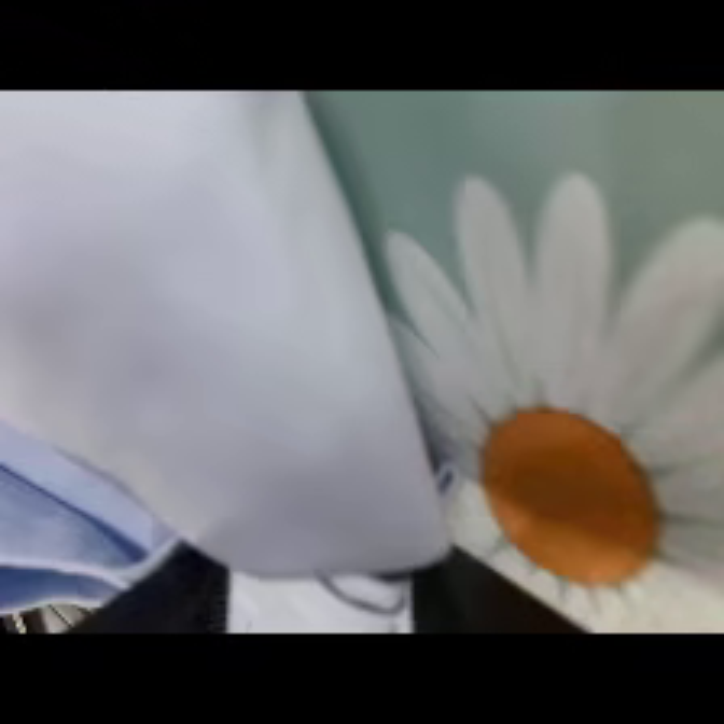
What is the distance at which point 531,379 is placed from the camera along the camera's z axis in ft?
0.487

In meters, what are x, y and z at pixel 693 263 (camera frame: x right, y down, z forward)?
(0.060, -0.022, 0.117)

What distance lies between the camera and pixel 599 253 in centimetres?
12.8

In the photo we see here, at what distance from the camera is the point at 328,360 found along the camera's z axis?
171mm

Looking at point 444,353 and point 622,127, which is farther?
point 444,353

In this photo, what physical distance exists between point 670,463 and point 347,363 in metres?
0.071

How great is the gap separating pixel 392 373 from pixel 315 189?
4.5 cm

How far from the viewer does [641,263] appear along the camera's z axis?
123 mm

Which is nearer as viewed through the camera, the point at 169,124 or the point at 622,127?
the point at 622,127

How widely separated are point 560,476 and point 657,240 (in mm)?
53

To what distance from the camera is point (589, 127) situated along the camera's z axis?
0.395 ft

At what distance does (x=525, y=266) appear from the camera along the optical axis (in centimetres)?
13.9

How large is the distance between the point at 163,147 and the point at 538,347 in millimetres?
98

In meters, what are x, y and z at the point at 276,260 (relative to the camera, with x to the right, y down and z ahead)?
(-0.009, -0.033, 0.171)

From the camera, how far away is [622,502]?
144 millimetres

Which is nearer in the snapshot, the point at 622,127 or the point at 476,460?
the point at 622,127

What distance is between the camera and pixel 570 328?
5.41 inches

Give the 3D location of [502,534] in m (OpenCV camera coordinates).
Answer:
(0.044, 0.031, 0.171)

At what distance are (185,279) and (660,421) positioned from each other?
0.109 m

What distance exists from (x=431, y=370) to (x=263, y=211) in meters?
0.053

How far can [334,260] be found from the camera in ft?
0.560
